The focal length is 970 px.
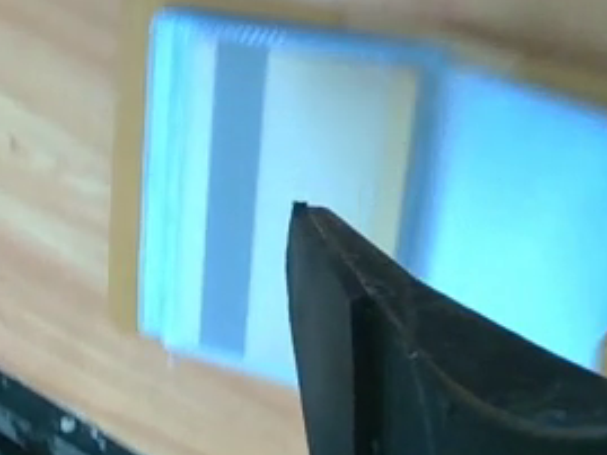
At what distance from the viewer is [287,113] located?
0.757ft

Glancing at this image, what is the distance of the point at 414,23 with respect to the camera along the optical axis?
0.22m

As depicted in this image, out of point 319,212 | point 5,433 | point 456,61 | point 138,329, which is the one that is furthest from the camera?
point 5,433

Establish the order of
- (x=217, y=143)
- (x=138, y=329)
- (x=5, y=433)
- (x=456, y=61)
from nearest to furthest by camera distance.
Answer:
(x=456, y=61) < (x=217, y=143) < (x=138, y=329) < (x=5, y=433)

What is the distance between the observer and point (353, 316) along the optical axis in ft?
0.33

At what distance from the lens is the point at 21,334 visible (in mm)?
305

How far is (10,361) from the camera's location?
0.31 meters

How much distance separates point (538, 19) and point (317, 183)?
62 millimetres

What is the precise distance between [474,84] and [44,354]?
16.7 centimetres

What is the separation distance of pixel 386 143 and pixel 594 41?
4.9cm

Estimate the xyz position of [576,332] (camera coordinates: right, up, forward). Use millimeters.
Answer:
(55, -21, 213)

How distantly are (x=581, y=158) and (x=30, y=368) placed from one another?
0.19 meters

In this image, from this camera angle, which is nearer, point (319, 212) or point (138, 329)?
point (319, 212)

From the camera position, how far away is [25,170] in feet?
0.91

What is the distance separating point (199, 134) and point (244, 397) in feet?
0.28

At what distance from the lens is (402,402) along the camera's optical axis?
3.26 inches

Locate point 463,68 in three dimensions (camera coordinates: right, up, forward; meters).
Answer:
(0.034, 0.034, 0.212)

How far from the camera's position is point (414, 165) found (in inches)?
8.80

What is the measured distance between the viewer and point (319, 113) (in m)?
0.23

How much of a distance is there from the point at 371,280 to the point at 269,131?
128mm

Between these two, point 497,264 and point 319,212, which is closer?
point 319,212

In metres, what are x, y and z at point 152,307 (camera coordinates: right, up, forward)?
(-0.042, -0.022, 0.268)
